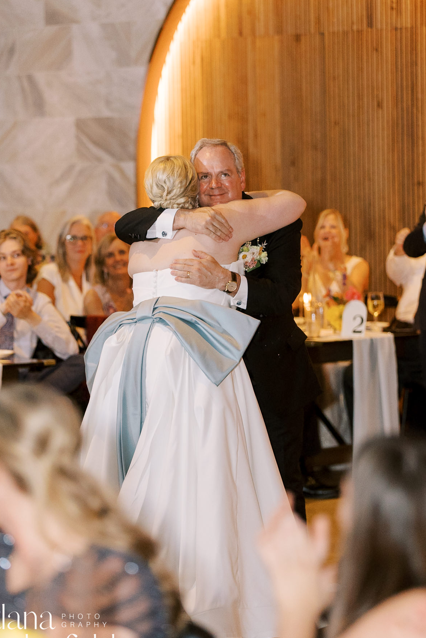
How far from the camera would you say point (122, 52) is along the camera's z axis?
240 inches

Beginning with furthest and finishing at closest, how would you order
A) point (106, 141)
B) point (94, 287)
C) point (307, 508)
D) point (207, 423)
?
point (106, 141)
point (94, 287)
point (307, 508)
point (207, 423)

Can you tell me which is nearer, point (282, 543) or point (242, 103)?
point (282, 543)

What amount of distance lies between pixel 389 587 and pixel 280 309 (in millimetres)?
1751

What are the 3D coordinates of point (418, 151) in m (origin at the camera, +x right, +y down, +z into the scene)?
(1.66, -1.35, 6.55)

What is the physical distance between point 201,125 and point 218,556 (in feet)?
15.9

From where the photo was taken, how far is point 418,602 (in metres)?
1.01

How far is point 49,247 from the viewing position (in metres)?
6.44

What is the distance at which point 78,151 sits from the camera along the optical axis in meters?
6.27

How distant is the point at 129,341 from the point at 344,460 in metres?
2.43

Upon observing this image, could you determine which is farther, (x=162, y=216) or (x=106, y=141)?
(x=106, y=141)

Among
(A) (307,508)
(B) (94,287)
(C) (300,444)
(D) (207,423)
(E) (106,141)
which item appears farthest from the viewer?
(E) (106,141)

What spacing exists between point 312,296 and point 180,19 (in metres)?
2.86

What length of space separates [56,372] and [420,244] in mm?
2242

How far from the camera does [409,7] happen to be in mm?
6414

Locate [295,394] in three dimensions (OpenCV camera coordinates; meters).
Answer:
(0.29, 0.27, 2.90)

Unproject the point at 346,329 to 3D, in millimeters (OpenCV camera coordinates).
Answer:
(715, 55, 4377)

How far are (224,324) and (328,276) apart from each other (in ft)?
8.94

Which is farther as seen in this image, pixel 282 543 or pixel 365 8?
pixel 365 8

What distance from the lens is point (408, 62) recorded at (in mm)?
6472

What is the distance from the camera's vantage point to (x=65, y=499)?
123 centimetres

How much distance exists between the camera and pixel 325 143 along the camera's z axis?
21.9 ft

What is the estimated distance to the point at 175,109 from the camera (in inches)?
256
